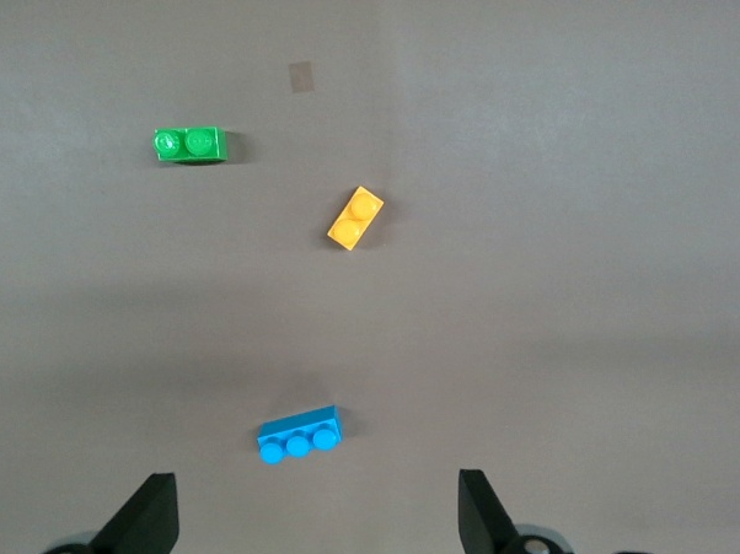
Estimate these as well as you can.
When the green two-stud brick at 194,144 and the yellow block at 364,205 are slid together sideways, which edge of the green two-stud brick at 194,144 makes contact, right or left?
Right
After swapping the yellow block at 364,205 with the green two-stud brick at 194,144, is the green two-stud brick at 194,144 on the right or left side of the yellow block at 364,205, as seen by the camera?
Right
